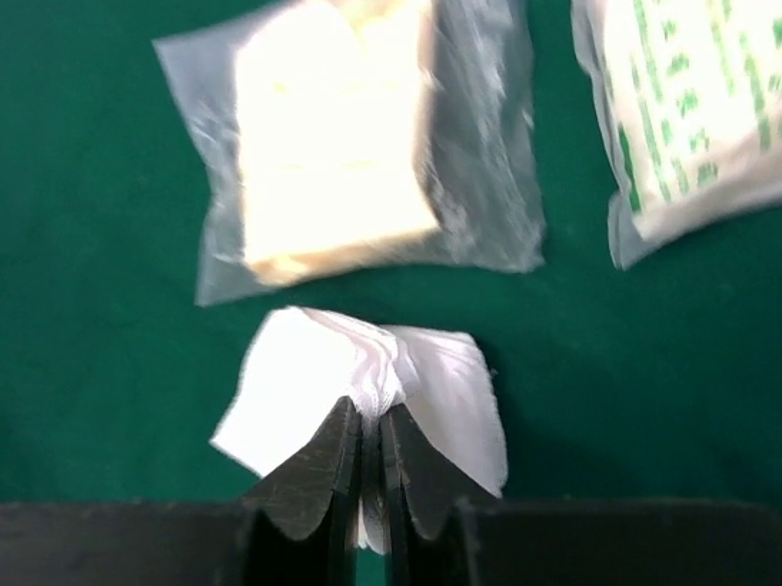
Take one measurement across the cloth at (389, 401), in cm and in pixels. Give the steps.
Actual span ~ 7.1 cm
Edges: (239, 388), (497, 411)
Apparent span = sqrt((497 - 239)**2 + (411 - 388)**2) = 259 px
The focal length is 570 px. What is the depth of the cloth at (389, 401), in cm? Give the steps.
Distance = focal length * actual span / apparent span = 570 * 7.1 / 259 = 15.6 cm
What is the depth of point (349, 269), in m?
0.17
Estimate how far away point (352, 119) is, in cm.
15.7
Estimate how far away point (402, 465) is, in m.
0.10
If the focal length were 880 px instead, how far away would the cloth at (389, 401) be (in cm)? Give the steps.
Distance = focal length * actual span / apparent span = 880 * 7.1 / 259 = 24.1 cm
